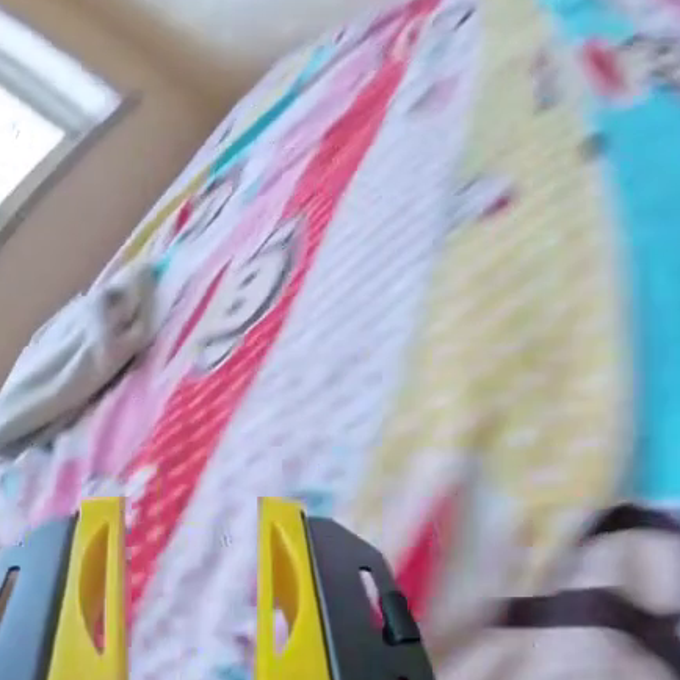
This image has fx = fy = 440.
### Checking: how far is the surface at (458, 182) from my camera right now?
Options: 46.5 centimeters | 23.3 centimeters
46.5 centimeters

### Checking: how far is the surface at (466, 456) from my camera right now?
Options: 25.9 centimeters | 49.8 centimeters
25.9 centimeters

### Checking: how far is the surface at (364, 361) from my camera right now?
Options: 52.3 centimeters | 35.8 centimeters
35.8 centimeters

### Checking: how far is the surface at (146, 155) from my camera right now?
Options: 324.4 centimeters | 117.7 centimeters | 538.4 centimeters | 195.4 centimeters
195.4 centimeters

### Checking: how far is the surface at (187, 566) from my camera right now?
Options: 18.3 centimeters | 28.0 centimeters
28.0 centimeters

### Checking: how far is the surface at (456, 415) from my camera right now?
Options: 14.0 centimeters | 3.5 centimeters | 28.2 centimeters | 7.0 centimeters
28.2 centimeters

